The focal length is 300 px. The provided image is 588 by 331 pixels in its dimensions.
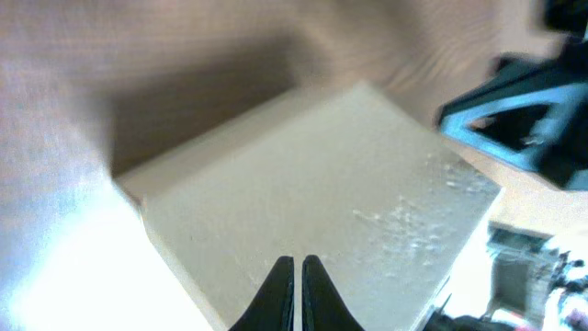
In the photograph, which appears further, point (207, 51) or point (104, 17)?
point (207, 51)

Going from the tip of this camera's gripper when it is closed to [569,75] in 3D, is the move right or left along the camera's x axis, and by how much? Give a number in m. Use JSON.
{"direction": "right", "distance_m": 0.163}

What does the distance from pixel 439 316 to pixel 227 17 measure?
56.1 centimetres

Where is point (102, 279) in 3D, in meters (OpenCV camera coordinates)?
(-0.152, 0.089, 0.232)

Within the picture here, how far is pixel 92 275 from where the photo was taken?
0.746 ft

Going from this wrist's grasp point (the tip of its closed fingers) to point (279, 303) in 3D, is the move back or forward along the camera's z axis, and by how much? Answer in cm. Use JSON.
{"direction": "back", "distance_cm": 3.1}

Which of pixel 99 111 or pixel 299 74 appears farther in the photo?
pixel 299 74

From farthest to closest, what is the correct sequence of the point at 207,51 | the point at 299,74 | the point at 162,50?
the point at 299,74
the point at 207,51
the point at 162,50

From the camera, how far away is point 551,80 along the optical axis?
177 millimetres

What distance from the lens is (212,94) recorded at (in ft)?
0.90

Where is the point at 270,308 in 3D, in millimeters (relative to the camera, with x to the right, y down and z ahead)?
(-5, 29, 62)

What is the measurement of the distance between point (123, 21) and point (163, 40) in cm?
3.0

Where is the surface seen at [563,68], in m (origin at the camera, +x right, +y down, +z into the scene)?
(0.163, -0.060, 0.180)

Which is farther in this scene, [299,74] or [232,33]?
[299,74]

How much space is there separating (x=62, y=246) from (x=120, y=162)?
7.2 cm

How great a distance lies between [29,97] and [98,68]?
0.149ft

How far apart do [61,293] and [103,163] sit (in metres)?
0.10

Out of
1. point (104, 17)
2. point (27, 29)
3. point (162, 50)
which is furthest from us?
point (162, 50)

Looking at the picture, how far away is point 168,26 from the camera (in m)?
0.24

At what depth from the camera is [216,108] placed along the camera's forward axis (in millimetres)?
279

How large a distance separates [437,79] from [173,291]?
1.830 feet

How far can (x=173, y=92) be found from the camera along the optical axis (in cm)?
25.2

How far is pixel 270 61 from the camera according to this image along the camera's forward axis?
0.31 metres

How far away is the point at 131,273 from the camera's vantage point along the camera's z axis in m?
0.25

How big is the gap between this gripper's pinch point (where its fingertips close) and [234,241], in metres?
0.12

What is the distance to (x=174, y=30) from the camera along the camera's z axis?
246 millimetres

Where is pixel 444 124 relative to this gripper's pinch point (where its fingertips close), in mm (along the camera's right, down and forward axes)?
(98, -61, 99)
